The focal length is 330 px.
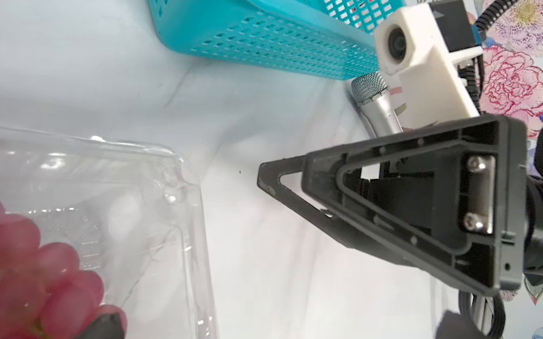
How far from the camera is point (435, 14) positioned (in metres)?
0.17

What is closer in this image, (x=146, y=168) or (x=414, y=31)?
(x=414, y=31)

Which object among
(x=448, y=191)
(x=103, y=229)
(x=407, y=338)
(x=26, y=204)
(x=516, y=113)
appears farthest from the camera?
(x=516, y=113)

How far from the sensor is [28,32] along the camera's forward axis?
178 mm

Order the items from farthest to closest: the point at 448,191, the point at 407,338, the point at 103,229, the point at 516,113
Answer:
the point at 516,113
the point at 407,338
the point at 103,229
the point at 448,191

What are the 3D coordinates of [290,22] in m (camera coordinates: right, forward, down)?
(0.012, 0.201, -0.087)

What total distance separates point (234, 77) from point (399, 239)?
7.99 inches

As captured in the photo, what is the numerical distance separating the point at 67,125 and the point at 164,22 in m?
0.09

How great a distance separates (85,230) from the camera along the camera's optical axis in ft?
0.57

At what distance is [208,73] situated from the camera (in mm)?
266

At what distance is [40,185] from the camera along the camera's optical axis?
164 mm

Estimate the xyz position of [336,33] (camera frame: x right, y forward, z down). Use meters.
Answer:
(0.049, 0.236, -0.095)

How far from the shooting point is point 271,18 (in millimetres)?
194

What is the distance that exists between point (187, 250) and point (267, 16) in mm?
142

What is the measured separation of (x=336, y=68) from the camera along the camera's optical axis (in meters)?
0.37

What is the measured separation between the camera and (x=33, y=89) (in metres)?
0.17

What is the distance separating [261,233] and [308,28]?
0.14 m

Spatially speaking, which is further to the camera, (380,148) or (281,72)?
(281,72)

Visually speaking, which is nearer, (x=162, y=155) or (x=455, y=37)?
(x=455, y=37)

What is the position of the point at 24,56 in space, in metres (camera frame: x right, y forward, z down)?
(-0.130, 0.174, -0.056)

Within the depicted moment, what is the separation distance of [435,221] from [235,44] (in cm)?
17.3

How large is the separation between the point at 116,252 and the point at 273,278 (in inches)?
4.63

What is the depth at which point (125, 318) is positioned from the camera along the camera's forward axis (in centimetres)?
17.3
